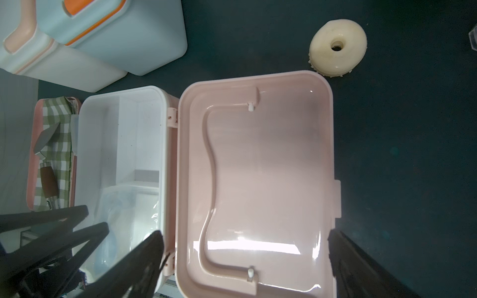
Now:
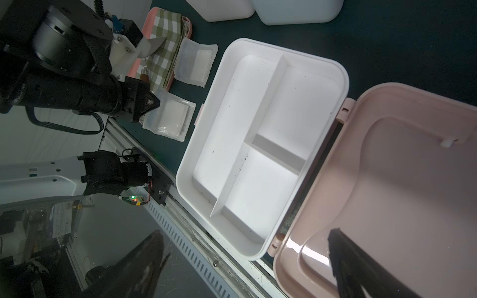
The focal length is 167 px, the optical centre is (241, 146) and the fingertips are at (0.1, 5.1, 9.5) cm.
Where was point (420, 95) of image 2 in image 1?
[220, 83]
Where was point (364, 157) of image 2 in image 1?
[208, 145]
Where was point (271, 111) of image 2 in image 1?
[138, 144]
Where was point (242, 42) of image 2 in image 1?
[89, 100]
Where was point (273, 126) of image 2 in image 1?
[144, 156]
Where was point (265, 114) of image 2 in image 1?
[135, 149]
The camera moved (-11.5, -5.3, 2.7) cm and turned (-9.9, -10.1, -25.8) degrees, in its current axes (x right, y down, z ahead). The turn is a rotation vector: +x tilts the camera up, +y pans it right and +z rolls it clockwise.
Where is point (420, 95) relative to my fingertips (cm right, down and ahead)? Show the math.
Same point in image 1: (220, 83)
Lens distortion: small
Without the rotation = (220, 83) rotated by (9.9, 10.1, 25.8) degrees = (287, 51)
Parallax in x = 287 - 420 = -133 px
Pixels from centre = 287 - 241 = 46 px
Depth = (focal length · move right - pixels from centre · move ahead) / parallax = (167 · (-11.5) - 46 · 2.7) / (-133) = (-1920.5 - 124.2) / (-133) = -2044.7 / (-133) = 15.4 cm
Right of the camera ≈ 16.4 cm
Down from the camera ≈ -4.4 cm
From the fingertips = (right, down, depth) - fingertips = (16.4, -4.4, 15.4) - (0.1, 5.1, 9.5) = (16.3, -9.5, 5.9) cm
Between the fingers? no
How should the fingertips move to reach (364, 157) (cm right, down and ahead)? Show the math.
Same point in image 1: (208, 145)
Lens distortion: small
Without the rotation = (208, 145) rotated by (9.9, 10.1, 25.8) degrees = (247, 109)
Parallax in x = 247 - 364 = -117 px
Pixels from centre = 247 - 241 = 6 px
Depth = (focal length · move right - pixels from centre · move ahead) / parallax = (167 · (-11.5) - 6 · 2.7) / (-117) = (-1920.5 - 16.2) / (-117) = -1936.7 / (-117) = 16.6 cm
Right of the camera ≈ 12.1 cm
Down from the camera ≈ 1.0 cm
From the fingertips = (right, down, depth) - fingertips = (12.1, 1.0, 16.6) - (0.1, 5.1, 9.5) = (12.0, -4.1, 7.1) cm
Between the fingers? no
